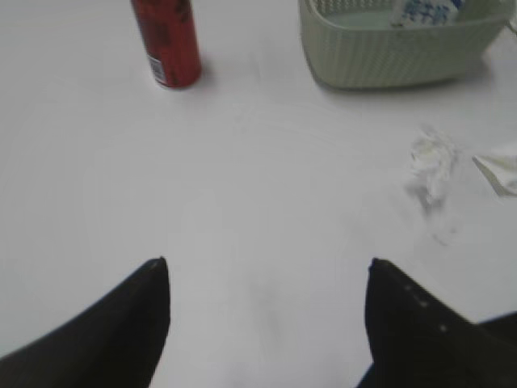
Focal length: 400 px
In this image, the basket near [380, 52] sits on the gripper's right.
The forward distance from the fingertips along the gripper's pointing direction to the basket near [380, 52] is 0.32m.
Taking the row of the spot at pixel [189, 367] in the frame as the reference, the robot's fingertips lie above it.
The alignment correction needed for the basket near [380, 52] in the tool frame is 0.12m right and 0.06m up.
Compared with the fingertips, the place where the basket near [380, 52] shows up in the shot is higher.
